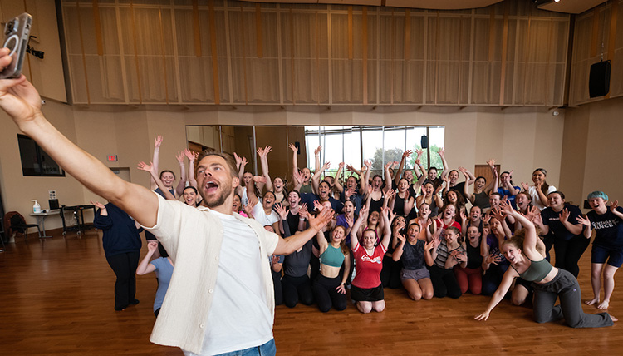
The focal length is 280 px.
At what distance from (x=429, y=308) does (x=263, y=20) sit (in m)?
8.93

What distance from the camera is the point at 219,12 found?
8570 millimetres

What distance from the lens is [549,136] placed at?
989 centimetres

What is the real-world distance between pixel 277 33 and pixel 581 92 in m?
9.91

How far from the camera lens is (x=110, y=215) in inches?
135

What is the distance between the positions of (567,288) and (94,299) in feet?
19.1

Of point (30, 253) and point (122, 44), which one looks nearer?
point (30, 253)

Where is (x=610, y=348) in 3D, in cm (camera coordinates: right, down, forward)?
(281, 161, 260)

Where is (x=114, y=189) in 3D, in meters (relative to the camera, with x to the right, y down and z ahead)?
(-0.56, 0.03, 0.78)

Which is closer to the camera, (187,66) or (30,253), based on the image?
(30,253)

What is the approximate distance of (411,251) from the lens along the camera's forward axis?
3936 mm

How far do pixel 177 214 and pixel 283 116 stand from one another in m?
8.77

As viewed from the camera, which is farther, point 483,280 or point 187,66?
point 187,66

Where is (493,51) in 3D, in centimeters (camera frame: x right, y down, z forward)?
(605, -418, 916)

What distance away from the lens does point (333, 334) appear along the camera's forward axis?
2914 mm

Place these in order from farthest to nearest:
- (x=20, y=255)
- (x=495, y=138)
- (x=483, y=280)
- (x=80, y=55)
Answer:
1. (x=495, y=138)
2. (x=80, y=55)
3. (x=20, y=255)
4. (x=483, y=280)

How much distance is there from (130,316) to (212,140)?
271 inches

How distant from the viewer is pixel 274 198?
4312mm

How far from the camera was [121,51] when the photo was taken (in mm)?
8273

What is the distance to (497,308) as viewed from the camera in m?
3.43

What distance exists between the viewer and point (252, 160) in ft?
31.7

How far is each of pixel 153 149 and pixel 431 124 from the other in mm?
9599

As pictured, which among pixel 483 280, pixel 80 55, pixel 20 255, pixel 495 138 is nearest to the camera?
pixel 483 280
